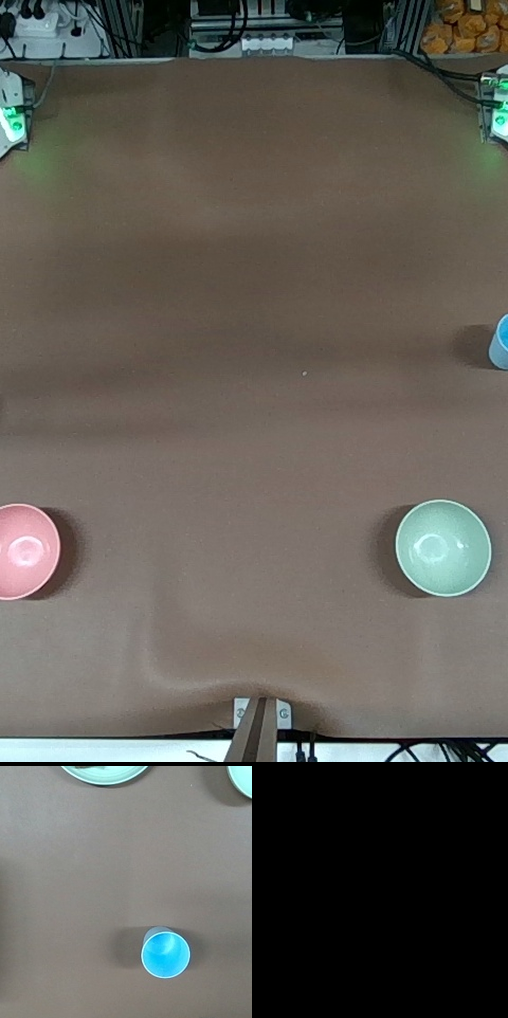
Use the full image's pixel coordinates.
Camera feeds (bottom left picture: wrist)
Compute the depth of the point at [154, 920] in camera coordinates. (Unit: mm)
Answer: 637 mm
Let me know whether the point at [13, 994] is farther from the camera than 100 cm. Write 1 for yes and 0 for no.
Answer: 0
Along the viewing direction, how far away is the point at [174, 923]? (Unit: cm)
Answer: 63.9 cm
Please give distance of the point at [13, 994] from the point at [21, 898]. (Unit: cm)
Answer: 18.5 cm
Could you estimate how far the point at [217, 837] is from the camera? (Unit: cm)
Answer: 62.0 cm
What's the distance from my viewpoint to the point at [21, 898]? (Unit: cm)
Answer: 62.5 cm
